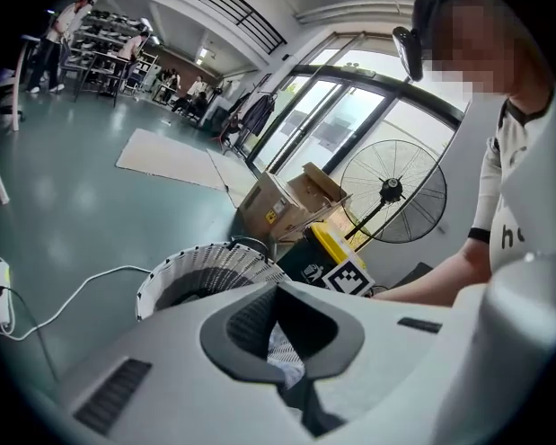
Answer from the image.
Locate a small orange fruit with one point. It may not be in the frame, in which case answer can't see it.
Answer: can't see it
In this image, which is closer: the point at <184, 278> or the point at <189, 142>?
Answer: the point at <184, 278>
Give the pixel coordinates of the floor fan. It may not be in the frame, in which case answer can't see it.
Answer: <392, 191>
